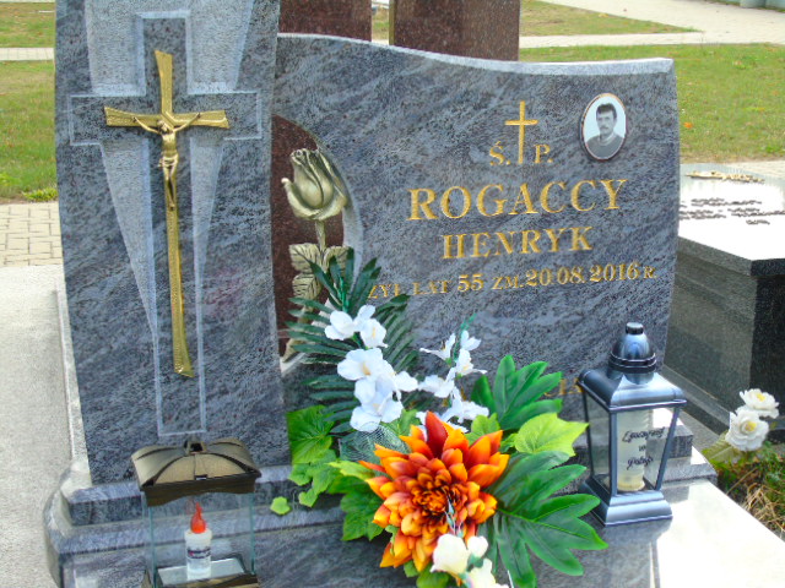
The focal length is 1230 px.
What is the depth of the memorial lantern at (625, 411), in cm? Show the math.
Endpoints: (627, 323), (637, 522)
Actual size ≈ 32.0 cm
Apparent size = √((637 - 627)² + (522 - 323)²) = 199 px
Distance from the camera = focal length · actual size / apparent size = 1230 · 32.0 / 199 = 197.8 cm
